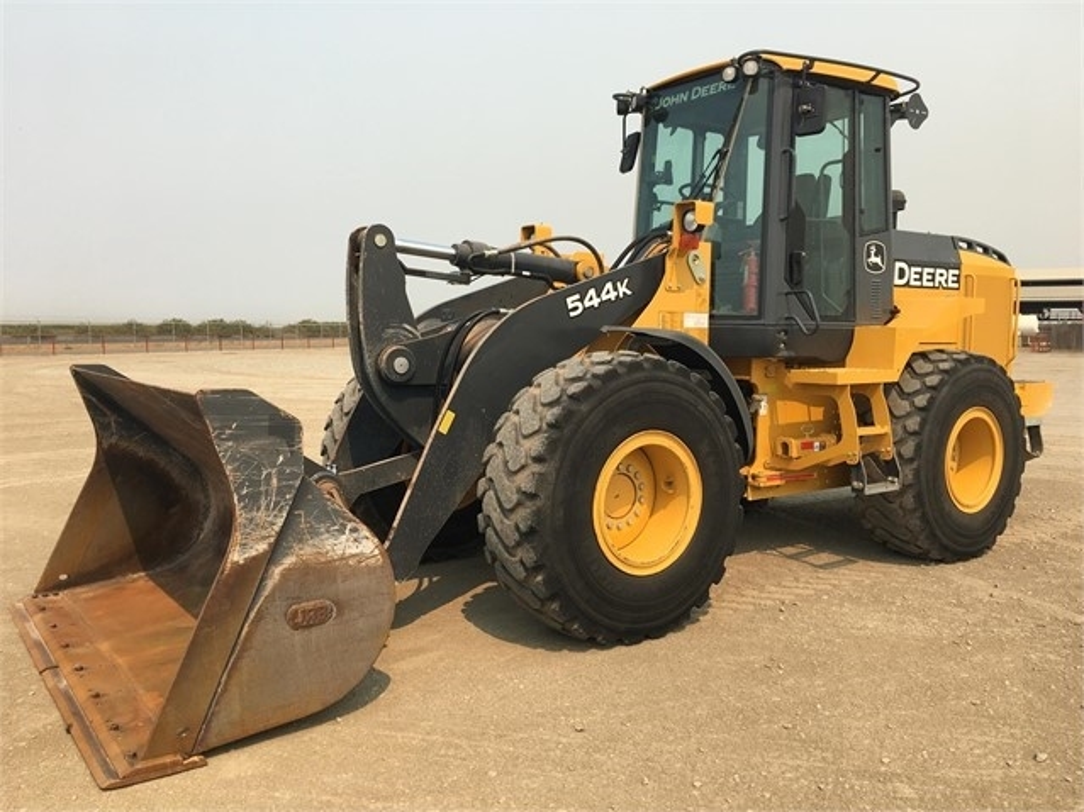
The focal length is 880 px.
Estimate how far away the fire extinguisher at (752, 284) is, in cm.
508.2
